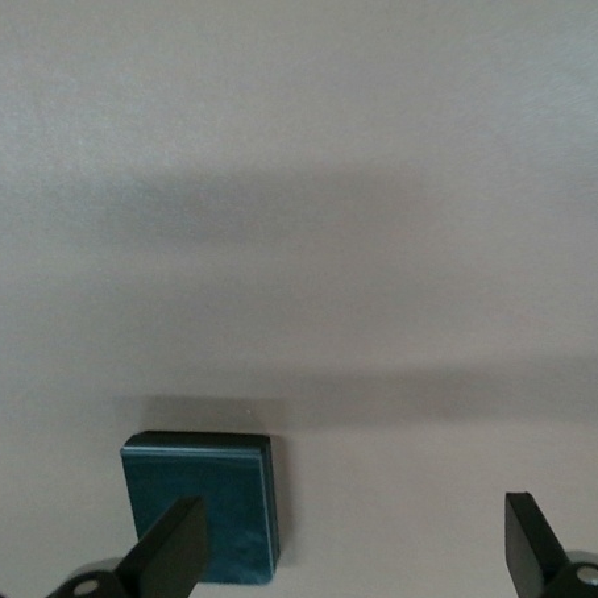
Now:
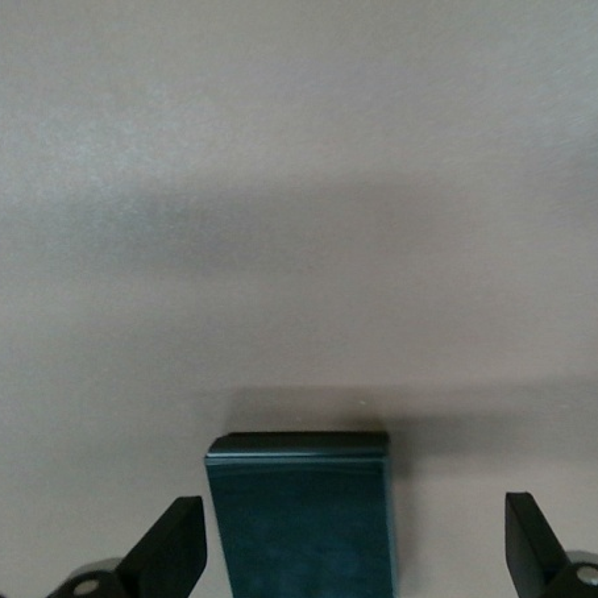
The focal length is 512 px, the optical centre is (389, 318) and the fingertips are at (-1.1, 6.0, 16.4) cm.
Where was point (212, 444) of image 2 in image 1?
[129, 439]
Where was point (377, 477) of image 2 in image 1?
[256, 469]
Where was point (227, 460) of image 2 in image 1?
[138, 452]
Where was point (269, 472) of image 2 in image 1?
[171, 462]
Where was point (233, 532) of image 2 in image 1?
[143, 509]
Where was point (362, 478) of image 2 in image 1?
[245, 469]
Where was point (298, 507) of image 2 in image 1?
[194, 491]
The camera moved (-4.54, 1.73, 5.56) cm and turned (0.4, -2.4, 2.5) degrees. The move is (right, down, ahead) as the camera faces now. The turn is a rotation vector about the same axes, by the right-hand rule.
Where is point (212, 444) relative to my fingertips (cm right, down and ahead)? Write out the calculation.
Match in image 1: (129, 439)
Lens distortion: small
Corrected for the turn = (129, 439) rotated by (-0.4, 2.4, -2.5) degrees = (160, 451)
Disparity in x = 160 - 212 = -52 px
Pixels from centre = 160 - 389 = -229 px
Depth = (focal length * move right - pixels from centre * move ahead) / disparity = (512 * (-4.54) - (-229) * 5.56) / (-52) = (-2324.48 - (-1273.24)) / (-52) = -1051.24 / (-52) = 20.2 cm
Right of the camera = (x - centre x) * depth / focal length = (212 - 389) * 20.2 / 512 = -7.0 cm
Down from the camera = (y - centre y) * depth / focal length = (444 - 318) * 20.2 / 512 = 5.0 cm
Offset = (right, down, depth) - fingertips = (-7.0, 5.0, 20.2) - (-1.1, 6.0, 16.4) = (-5.9, -1.0, 3.8) cm
Is that point where the fingertips would close? no
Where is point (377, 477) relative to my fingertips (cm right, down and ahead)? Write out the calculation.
Match in image 1: (256, 469)
Lens distortion: small
Corrected for the turn = (256, 469) rotated by (-0.4, 2.4, -2.5) degrees = (285, 477)
Disparity in x = 285 - 377 = -92 px
Pixels from centre = 285 - 389 = -104 px
Depth = (focal length * move right - pixels from centre * move ahead) / disparity = (512 * (-4.54) - (-104) * 5.56) / (-92) = (-2324.48 - (-578.24)) / (-92) = -1746.24 / (-92) = 19.0 cm
Right of the camera = (x - centre x) * depth / focal length = (377 - 389) * 19.0 / 512 = -0.4 cm
Down from the camera = (y - centre y) * depth / focal length = (477 - 318) * 19.0 / 512 = 5.9 cm
Offset = (right, down, depth) - fingertips = (-0.4, 5.9, 19.0) - (-1.1, 6.0, 16.4) = (0.7, -0.1, 2.6) cm
Is that point where the fingertips would close? no
